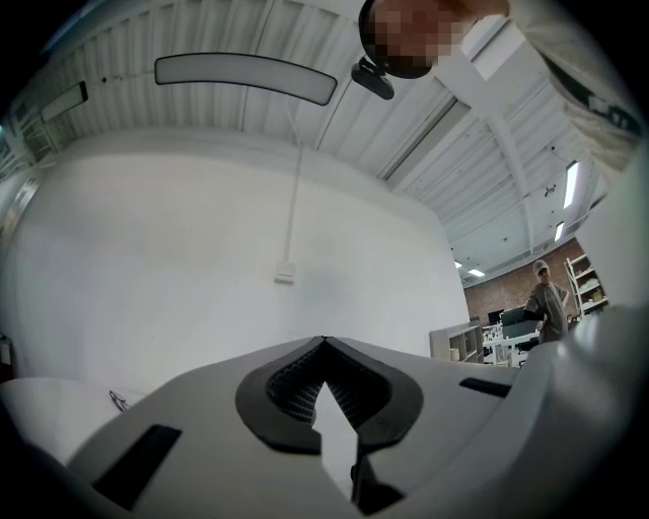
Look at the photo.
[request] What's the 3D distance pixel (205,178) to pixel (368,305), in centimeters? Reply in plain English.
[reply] The straight-line distance between pixel (205,178) and pixel (368,305) is 121.4cm.
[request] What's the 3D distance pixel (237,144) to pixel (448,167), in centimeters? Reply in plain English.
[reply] The straight-line distance between pixel (237,144) and pixel (448,167) is 206.4cm.
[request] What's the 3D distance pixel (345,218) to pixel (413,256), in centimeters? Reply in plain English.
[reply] The straight-line distance between pixel (345,218) and pixel (413,256) is 66.2cm.
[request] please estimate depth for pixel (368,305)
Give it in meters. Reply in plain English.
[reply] The camera is separated from pixel (368,305) by 0.804m.
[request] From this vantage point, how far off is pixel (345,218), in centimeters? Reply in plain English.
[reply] The distance from the camera to pixel (345,218) is 101.2cm.
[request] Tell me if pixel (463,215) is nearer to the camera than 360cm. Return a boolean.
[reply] true
